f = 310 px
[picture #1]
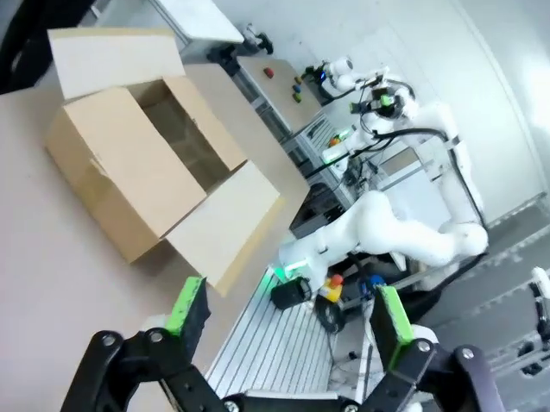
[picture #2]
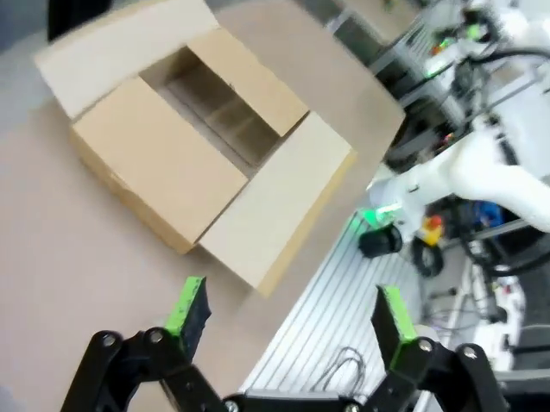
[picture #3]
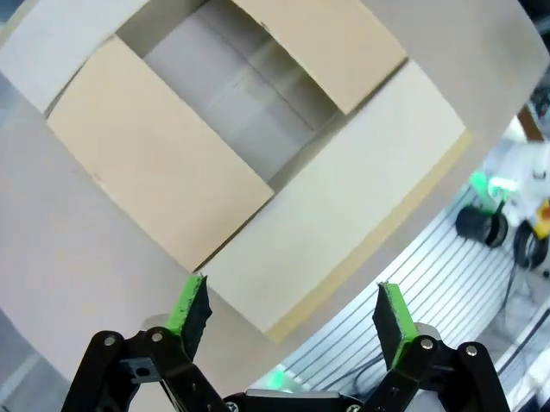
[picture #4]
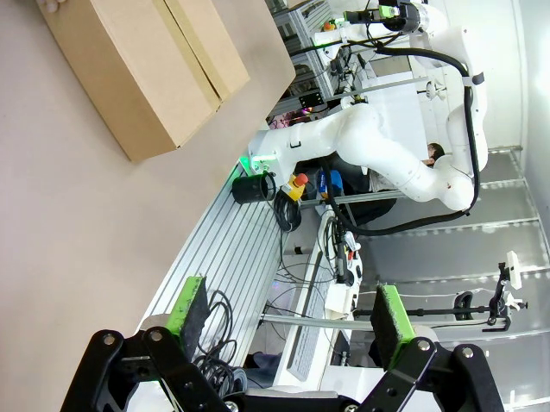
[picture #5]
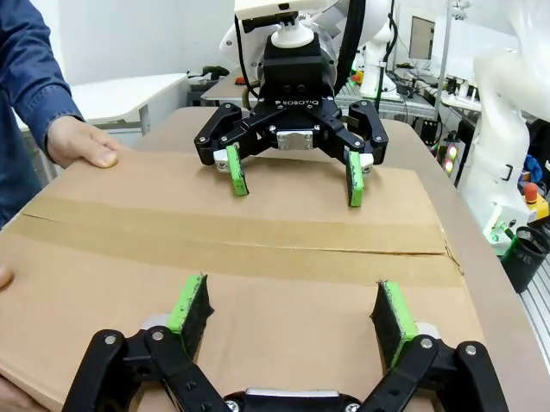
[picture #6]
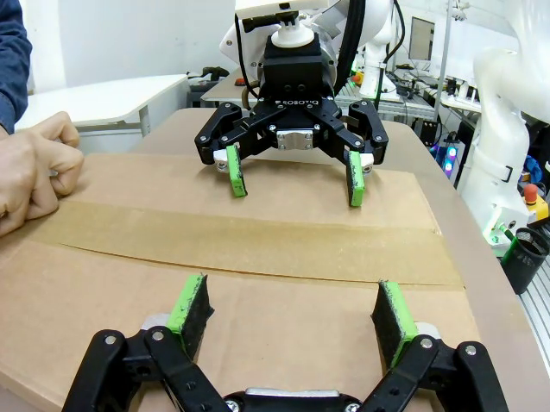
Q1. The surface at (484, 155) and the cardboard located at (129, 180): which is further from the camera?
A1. the surface at (484, 155)

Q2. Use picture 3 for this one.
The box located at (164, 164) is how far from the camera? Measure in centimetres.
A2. 29.3 cm

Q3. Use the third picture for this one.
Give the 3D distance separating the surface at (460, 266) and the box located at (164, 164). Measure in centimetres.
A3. 67.8 cm

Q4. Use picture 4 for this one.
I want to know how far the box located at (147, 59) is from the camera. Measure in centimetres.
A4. 33.6 cm

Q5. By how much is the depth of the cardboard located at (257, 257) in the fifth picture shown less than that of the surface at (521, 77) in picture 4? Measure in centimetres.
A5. 233.6 cm

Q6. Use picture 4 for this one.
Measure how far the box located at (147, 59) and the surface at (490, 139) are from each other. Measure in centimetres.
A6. 414.3 cm

